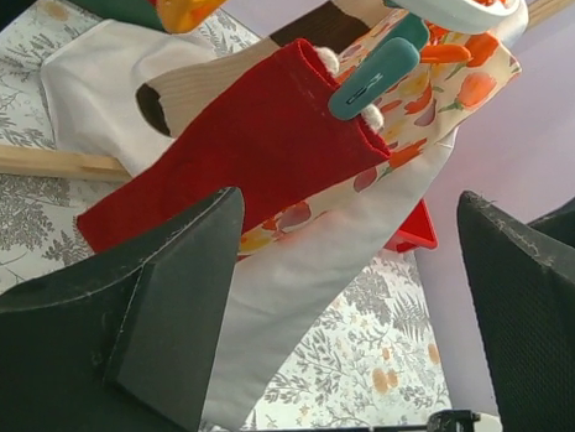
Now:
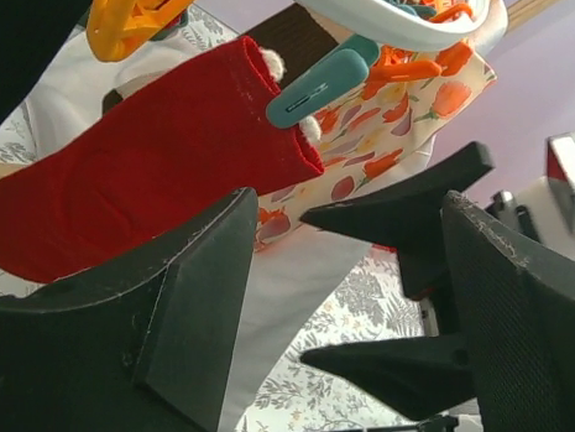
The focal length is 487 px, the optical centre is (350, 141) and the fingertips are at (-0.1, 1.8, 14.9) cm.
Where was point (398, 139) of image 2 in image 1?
[422, 129]
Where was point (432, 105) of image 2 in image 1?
[457, 96]
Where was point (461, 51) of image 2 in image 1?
[487, 42]
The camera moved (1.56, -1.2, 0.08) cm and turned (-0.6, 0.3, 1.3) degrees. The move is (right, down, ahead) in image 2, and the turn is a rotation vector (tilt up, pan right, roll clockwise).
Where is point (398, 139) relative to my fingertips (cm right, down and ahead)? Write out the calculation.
In image 1: (422, 129)
Lens distortion: small
Corrected for the turn = (422, 129) rotated by (0.6, -0.3, -1.3) degrees = (419, 122)
Disparity in x = 419 − 398 = 21 px
Pixels from centre = 419 − 350 = 69 px
Depth = (focal length × move right − pixels from centre × move ahead) ÷ disparity = (487 × 1.56 − 69 × 0.08) ÷ 21 = (759.72 − 5.52) ÷ 21 = 754.2 ÷ 21 = 35.9 cm
Right of the camera = (x − centre x) × depth ÷ focal length = (398 − 350) × 35.9 ÷ 487 = 3.5 cm
Down from the camera = (y − centre y) × depth ÷ focal length = (139 − 141) × 35.9 ÷ 487 = -0.1 cm
Offset = (right, down, depth) − fingertips = (3.5, -0.1, 35.9) − (-0.1, 1.8, 14.9) = (3.6, -1.9, 21.0) cm
Between the fingers? no
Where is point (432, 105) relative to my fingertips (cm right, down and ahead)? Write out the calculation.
In image 1: (457, 96)
Lens distortion: small, but there's too little parallax to triangulate reliably
Depth by eye ≈ 34.8 cm
Right of the camera = (x − centre x) × depth ÷ focal length = (432 − 350) × 34.8 ÷ 487 = 5.9 cm
Down from the camera = (y − centre y) × depth ÷ focal length = (105 − 141) × 34.8 ÷ 487 = -2.6 cm
Offset = (right, down, depth) − fingertips = (5.9, -2.6, 34.8) − (-0.1, 1.8, 14.9) = (6.0, -4.4, 19.9) cm
Between the fingers? no
